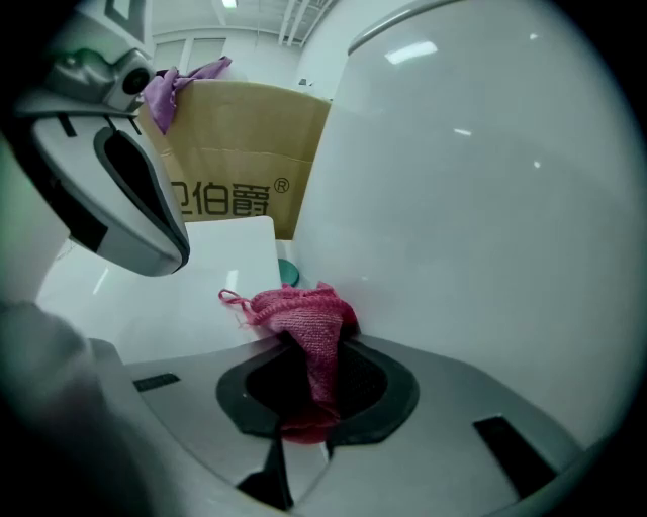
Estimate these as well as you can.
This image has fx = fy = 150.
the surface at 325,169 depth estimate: 156 millimetres
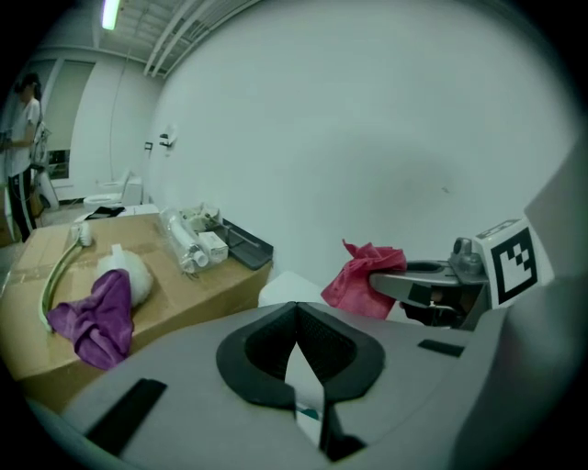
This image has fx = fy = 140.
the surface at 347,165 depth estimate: 341 millimetres
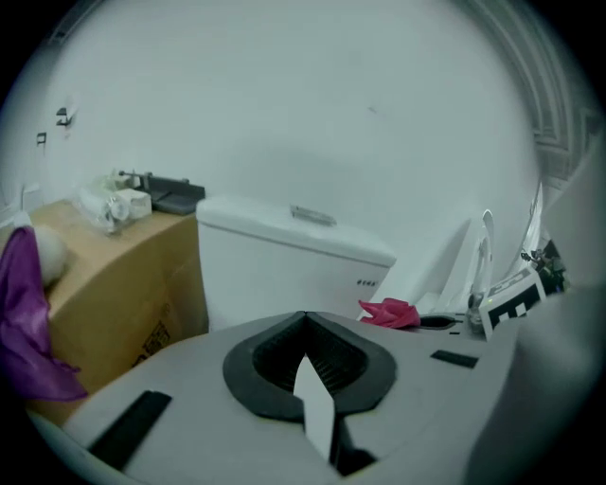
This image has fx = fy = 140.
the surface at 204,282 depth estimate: 246 millimetres
